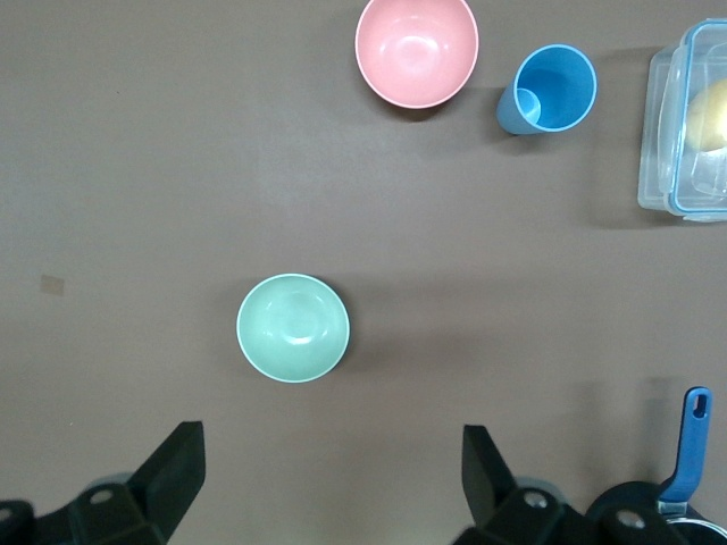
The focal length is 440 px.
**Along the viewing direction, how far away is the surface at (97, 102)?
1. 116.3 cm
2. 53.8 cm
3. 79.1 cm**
2

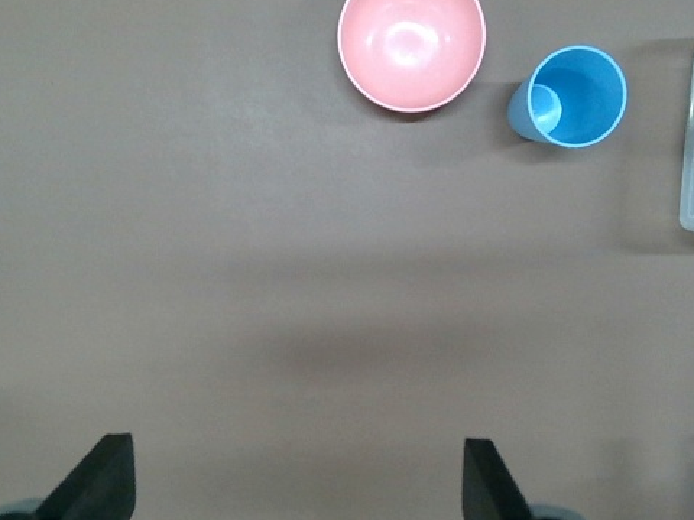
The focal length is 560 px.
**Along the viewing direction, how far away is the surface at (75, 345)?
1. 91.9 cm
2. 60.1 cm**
2

